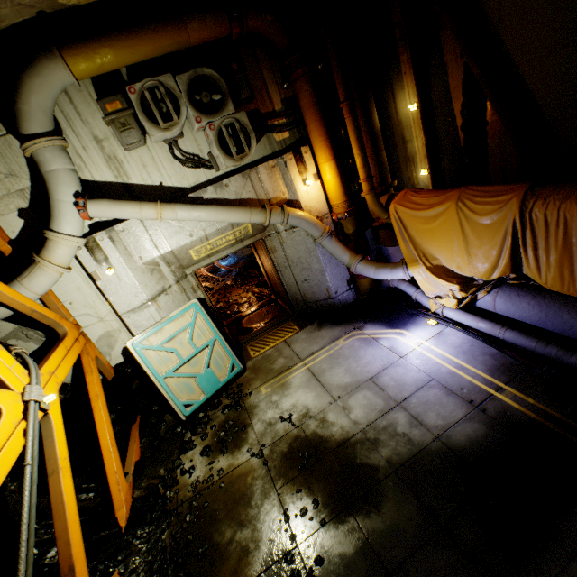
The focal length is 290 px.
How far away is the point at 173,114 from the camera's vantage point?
199 inches

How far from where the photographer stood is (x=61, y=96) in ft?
16.3

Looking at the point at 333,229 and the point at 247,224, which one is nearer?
the point at 247,224

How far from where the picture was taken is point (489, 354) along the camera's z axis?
4809mm

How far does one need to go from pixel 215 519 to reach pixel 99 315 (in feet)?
14.7

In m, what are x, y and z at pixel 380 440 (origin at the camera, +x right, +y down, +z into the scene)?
(1.35, 2.22, 4.21)

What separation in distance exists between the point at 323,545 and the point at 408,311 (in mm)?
4629

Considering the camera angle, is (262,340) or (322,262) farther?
(262,340)

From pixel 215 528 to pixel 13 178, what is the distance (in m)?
6.53

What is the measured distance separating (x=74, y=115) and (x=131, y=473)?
6387 millimetres

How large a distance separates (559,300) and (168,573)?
6.59m

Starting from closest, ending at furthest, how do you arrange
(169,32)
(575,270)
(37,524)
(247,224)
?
1. (575,270)
2. (37,524)
3. (169,32)
4. (247,224)

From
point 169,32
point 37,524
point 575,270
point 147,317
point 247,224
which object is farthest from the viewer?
point 247,224

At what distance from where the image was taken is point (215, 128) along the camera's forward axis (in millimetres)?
5410

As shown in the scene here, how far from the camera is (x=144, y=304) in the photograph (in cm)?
594

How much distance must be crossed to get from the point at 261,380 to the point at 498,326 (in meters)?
4.63

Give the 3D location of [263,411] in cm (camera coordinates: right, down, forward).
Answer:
(-48, 237, 555)

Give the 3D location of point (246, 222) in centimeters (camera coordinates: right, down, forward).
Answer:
(-89, -141, 614)

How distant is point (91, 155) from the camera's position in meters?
5.33

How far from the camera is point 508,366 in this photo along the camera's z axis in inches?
177

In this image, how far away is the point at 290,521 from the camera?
372 centimetres

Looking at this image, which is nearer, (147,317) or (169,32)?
(169,32)

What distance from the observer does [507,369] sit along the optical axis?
446 cm
